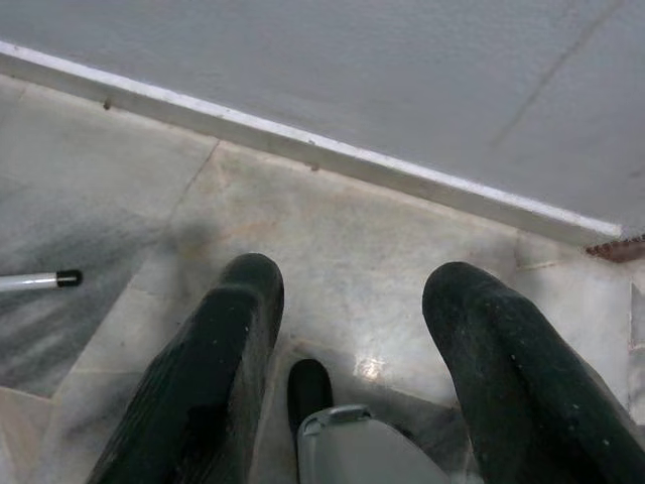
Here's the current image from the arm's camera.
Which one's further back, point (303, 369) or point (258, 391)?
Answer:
point (303, 369)
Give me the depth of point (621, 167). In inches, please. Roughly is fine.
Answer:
19
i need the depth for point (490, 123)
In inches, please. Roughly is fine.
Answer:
19
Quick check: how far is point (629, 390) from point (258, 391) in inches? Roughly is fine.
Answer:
34
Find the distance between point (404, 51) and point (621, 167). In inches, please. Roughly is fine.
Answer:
12
